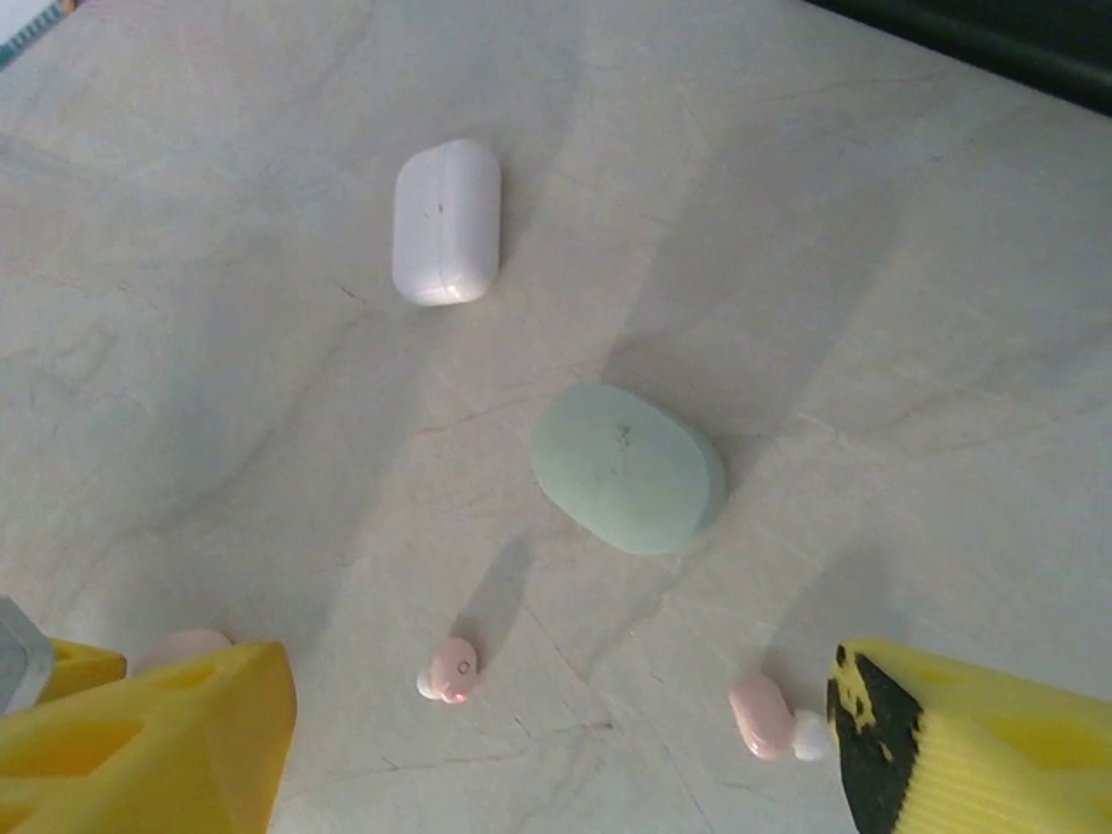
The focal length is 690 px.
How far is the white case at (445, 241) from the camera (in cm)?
24.8
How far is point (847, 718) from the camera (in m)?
0.09
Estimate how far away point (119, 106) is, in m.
0.42
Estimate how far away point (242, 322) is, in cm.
33.2
